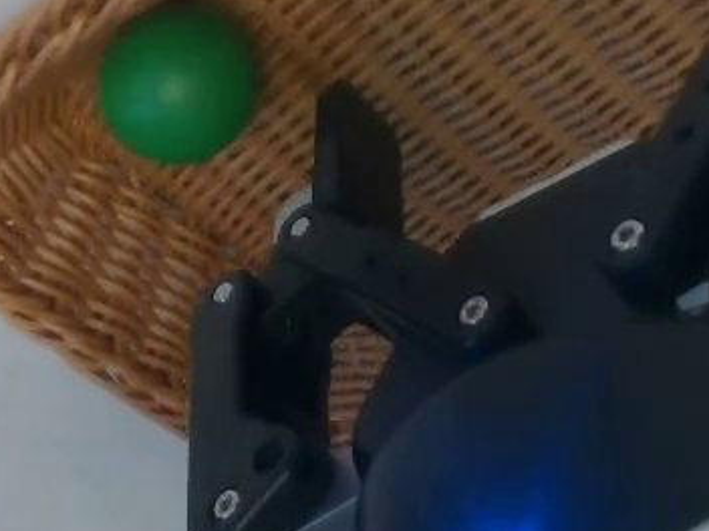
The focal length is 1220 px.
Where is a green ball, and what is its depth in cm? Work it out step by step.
Position in the image: (176, 79)
Edge pixels: (119, 139), (241, 28)
Span in pixels = √((241 - 119)² + (139 - 28)²) = 165 px
True span ≈ 4.4 cm
Distance from the camera = focal length × true span / span in pixels = 1220 × 4.4 / 165 = 32.5 cm
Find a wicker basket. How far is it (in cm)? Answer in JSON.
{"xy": [75, 262], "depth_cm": 36.9}
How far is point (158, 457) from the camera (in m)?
0.506
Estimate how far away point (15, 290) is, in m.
0.353
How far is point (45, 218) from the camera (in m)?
0.365
